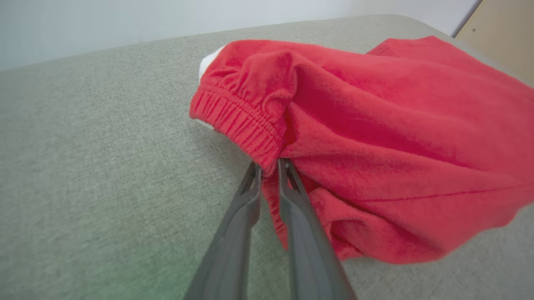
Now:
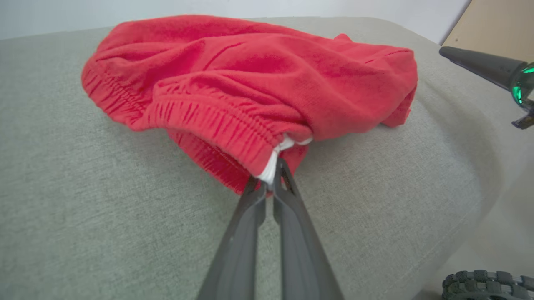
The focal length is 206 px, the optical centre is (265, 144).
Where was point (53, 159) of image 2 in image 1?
out of view
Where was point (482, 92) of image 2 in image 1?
out of view
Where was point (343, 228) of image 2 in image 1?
out of view
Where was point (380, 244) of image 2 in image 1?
out of view
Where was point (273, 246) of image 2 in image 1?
out of view
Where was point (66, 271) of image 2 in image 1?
out of view
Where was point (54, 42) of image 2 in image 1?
out of view
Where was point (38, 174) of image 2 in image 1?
out of view
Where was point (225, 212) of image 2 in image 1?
out of view
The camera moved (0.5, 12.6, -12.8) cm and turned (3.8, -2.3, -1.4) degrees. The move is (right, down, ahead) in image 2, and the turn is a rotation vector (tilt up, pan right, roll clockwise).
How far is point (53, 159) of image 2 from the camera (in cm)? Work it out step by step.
Match in image 1: out of view, so can't triangulate
Depth ≈ 12.9 cm
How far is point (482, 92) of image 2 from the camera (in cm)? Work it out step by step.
Match in image 1: out of view, so can't triangulate
Depth ≈ 30.6 cm
